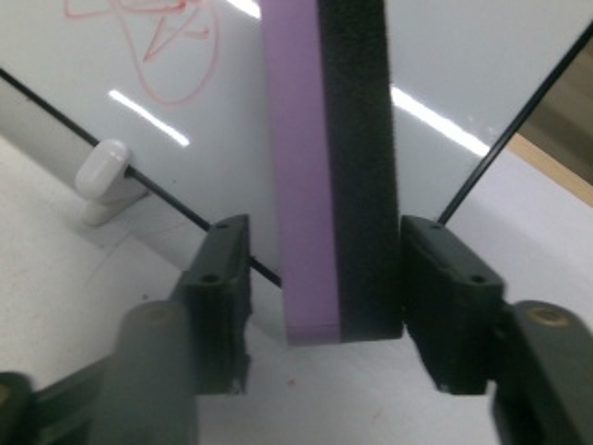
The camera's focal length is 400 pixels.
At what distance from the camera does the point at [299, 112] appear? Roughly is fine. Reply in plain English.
The camera is separated from the point at [299, 112] by 8 centimetres.
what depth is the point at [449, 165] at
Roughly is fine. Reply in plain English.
The distance from the camera to the point at [449, 165] is 13 centimetres.
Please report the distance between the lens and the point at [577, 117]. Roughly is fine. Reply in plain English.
The point at [577, 117] has a depth from the camera of 126 centimetres.
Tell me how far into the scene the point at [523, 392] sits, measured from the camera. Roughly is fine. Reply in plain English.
The depth of the point at [523, 392] is 6 centimetres.
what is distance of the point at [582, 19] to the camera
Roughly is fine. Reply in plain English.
From the lens, the point at [582, 19] is about 13 centimetres away.
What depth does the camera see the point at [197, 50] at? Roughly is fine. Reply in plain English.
Seen from the camera, the point at [197, 50] lies at a depth of 14 centimetres.
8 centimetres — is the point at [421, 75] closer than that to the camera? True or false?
false
